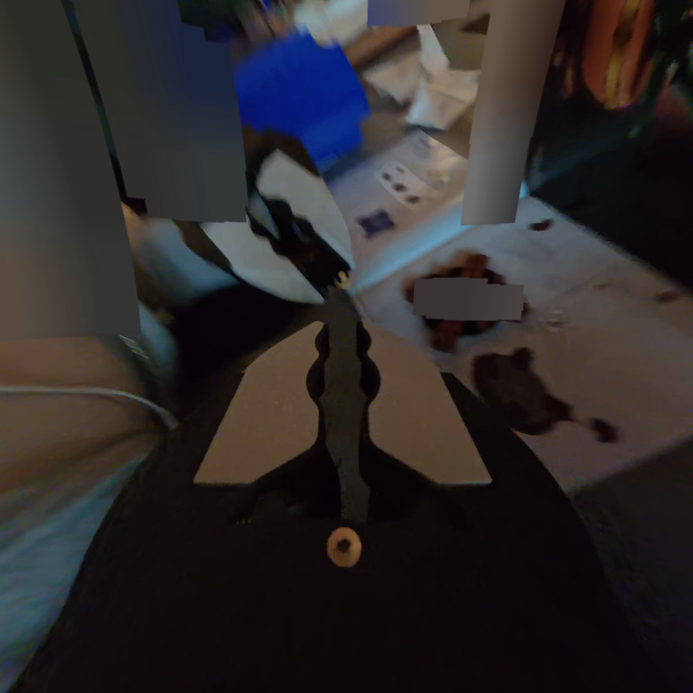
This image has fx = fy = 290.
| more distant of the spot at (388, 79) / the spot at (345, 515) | the spot at (388, 79) |
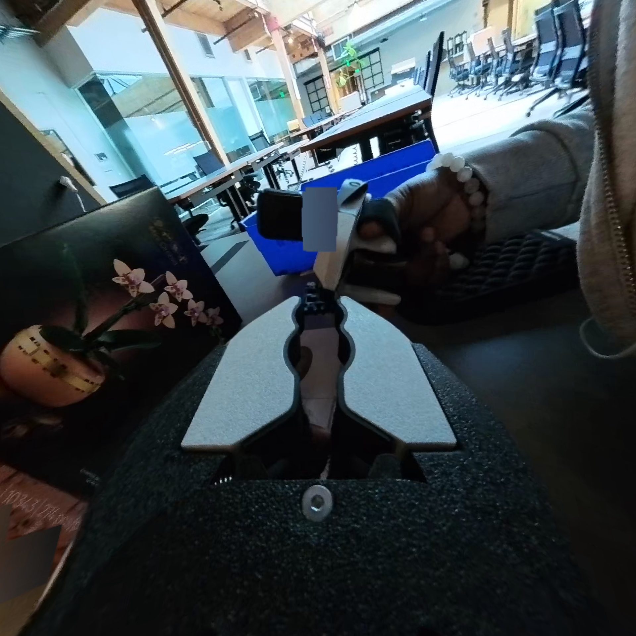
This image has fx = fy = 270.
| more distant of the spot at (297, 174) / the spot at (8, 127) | the spot at (297, 174) |
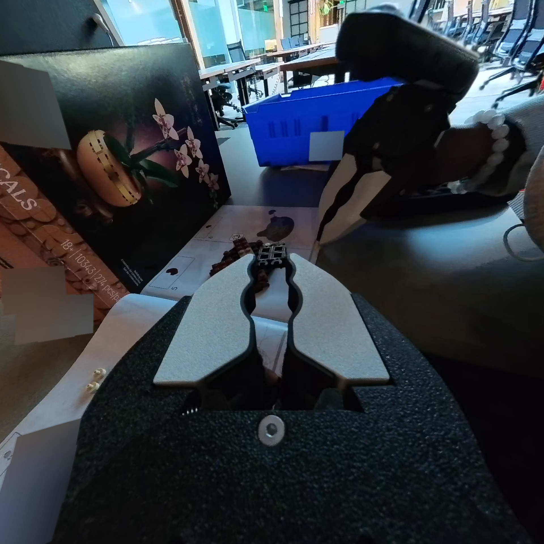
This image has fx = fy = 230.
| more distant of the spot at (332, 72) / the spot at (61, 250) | the spot at (332, 72) |
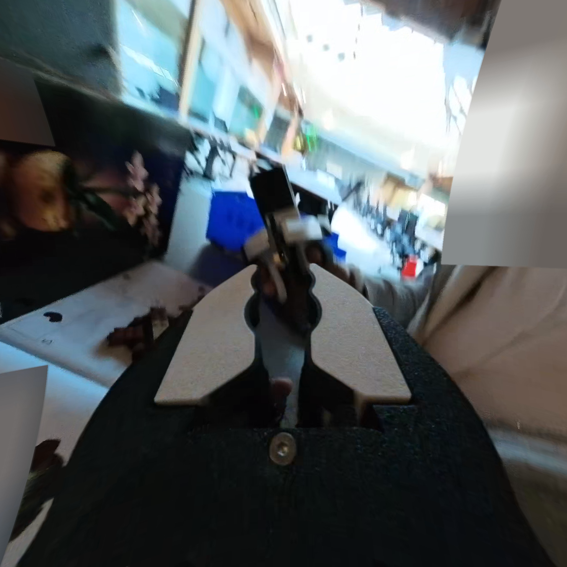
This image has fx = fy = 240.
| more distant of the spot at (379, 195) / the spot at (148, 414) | the spot at (379, 195) |
